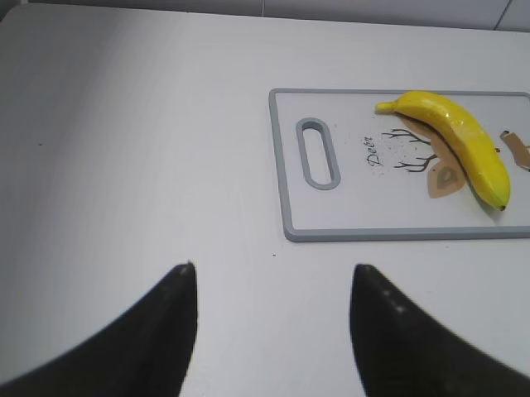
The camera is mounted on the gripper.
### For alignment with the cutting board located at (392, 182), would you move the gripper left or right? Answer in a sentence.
With respect to the fingers, the cutting board located at (392, 182) is located on the right.

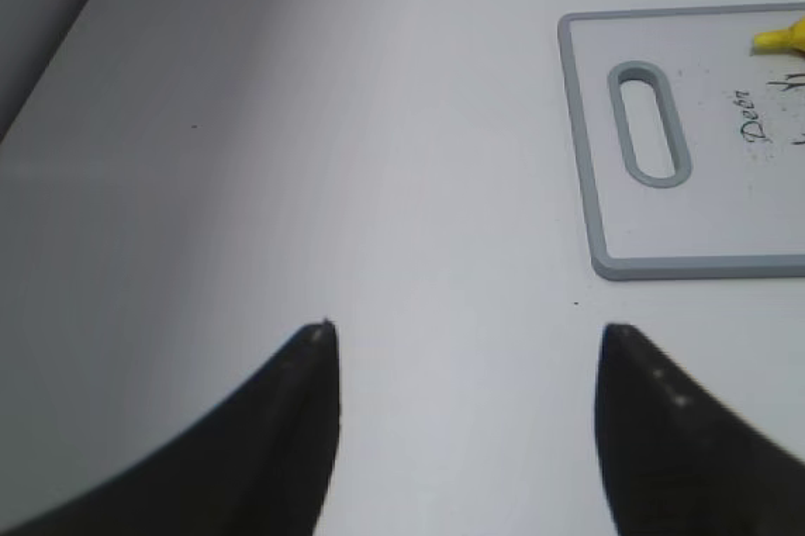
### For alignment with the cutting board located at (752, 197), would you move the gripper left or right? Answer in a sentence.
With respect to the fingers, the cutting board located at (752, 197) is located on the right.

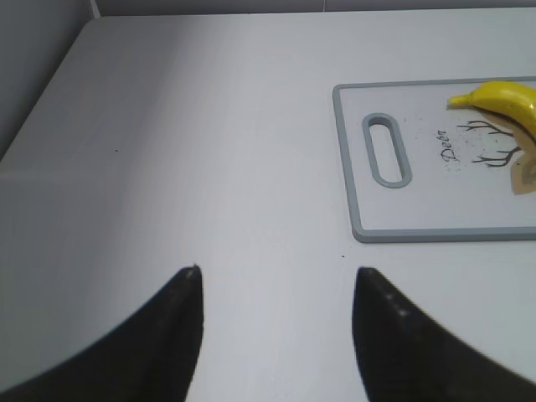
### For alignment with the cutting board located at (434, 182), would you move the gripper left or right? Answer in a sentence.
With respect to the fingers, the cutting board located at (434, 182) is located on the right.

